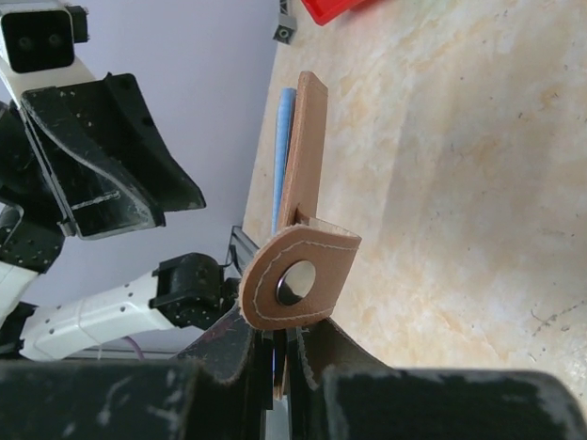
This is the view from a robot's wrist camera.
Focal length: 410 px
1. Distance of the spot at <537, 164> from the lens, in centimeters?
That's 22 centimeters.
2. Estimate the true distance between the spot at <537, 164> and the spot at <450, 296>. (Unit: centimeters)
About 10 centimeters, straight-line.
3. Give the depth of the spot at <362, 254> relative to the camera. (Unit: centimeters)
Somewhere near 38 centimeters.
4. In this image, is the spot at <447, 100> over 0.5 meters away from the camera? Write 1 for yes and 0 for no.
0
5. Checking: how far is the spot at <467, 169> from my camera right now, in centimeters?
I'd say 27 centimeters.
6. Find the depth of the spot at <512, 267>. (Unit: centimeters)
Roughly 23 centimeters from the viewpoint.
